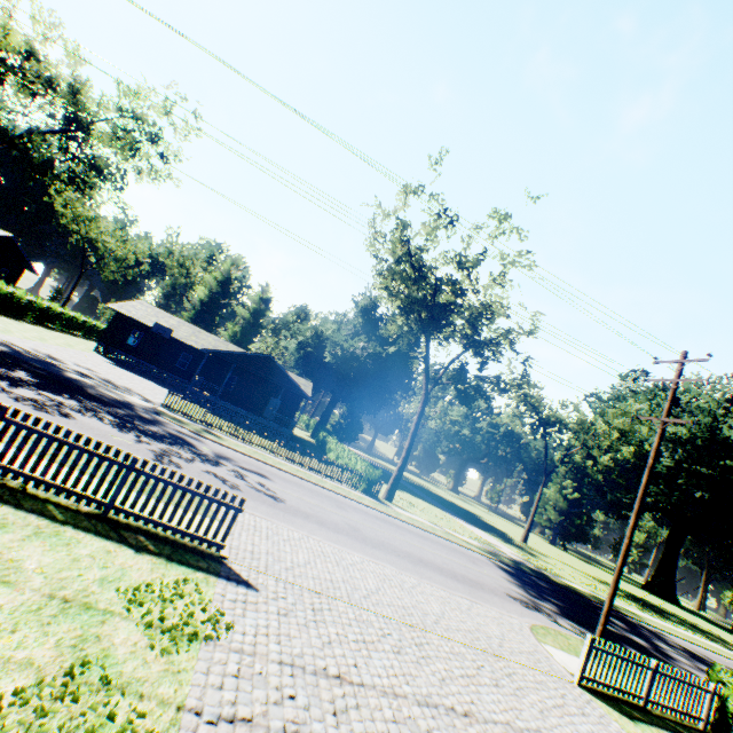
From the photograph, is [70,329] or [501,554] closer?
[501,554]

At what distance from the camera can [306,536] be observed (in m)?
11.5

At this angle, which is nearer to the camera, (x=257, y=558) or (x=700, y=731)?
(x=257, y=558)

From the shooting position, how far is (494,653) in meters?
9.41

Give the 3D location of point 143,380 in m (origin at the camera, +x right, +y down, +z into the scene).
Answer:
(-18.67, 1.20, 30.72)

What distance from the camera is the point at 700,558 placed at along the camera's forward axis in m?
77.7

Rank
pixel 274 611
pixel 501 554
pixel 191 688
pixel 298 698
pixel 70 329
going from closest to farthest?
pixel 191 688 < pixel 298 698 < pixel 274 611 < pixel 501 554 < pixel 70 329

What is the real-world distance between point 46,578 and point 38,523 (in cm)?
156

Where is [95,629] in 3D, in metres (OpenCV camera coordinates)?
(-3.45, 3.35, 4.66)

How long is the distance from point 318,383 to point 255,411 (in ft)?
54.7

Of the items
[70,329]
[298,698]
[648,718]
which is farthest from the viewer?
[70,329]

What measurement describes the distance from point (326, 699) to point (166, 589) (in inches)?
120

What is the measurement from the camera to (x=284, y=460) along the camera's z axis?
23016 millimetres

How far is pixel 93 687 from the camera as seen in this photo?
3877 millimetres

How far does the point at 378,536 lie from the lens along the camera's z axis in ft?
51.3

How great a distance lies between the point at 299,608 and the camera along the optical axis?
7.31 metres

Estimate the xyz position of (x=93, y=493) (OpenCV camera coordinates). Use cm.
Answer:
(-546, 253, 733)

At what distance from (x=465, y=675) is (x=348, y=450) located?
24528mm

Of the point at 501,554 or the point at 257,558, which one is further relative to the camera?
the point at 501,554

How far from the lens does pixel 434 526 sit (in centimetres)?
2486

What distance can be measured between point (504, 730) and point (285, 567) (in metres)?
5.19

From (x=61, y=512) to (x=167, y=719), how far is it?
4.67 metres

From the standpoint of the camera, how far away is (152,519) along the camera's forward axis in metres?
7.54
